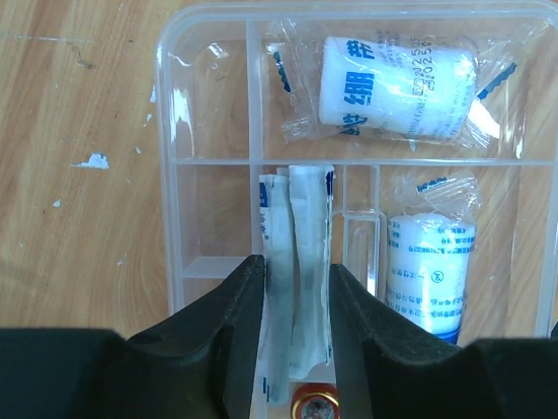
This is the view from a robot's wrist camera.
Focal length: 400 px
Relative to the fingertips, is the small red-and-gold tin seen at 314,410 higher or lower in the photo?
Lower.

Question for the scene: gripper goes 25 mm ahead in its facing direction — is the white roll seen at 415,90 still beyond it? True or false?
True.

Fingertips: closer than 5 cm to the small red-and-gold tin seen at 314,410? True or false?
False.

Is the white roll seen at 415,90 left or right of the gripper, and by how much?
4.1 cm right.

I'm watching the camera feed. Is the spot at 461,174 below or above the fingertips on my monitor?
Above.

